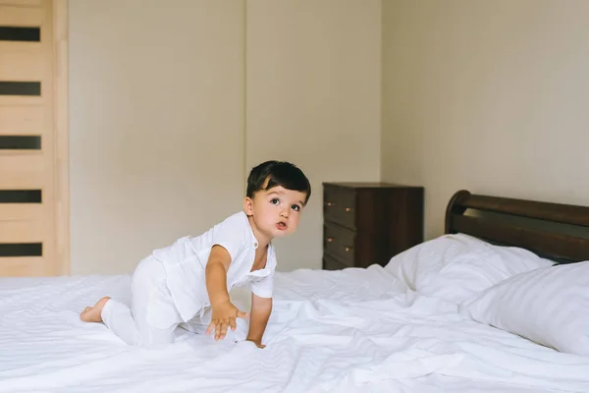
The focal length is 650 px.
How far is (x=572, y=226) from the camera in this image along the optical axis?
222 centimetres

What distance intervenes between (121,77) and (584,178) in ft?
9.80

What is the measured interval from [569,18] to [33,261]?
346cm

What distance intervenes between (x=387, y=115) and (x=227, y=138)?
107 cm

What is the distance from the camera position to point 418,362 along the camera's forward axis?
4.77 feet

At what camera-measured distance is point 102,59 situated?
13.6ft

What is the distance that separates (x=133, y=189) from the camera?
166 inches

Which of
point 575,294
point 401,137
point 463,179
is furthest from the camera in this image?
point 401,137

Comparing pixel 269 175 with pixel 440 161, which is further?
pixel 440 161

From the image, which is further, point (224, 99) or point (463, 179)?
point (224, 99)

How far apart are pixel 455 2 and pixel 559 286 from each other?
1916 mm

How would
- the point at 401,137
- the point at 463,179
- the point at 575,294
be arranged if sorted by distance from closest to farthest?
the point at 575,294, the point at 463,179, the point at 401,137

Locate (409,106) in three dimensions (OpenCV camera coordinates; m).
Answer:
(0.68, -0.53, 3.84)

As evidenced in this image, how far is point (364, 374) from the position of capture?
4.48 ft

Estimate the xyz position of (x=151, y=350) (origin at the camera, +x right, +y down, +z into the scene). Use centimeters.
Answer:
(-35, 38, 159)

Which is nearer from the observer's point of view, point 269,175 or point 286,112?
point 269,175

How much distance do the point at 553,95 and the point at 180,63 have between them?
2597 mm

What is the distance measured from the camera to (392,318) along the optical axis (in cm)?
197

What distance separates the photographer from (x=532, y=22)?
248 cm

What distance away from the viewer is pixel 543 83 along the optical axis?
7.88 ft

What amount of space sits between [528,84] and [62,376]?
1968 mm

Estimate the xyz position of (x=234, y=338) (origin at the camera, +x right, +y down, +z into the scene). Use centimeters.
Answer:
(-17, 40, 183)

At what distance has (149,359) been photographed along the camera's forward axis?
1.54m
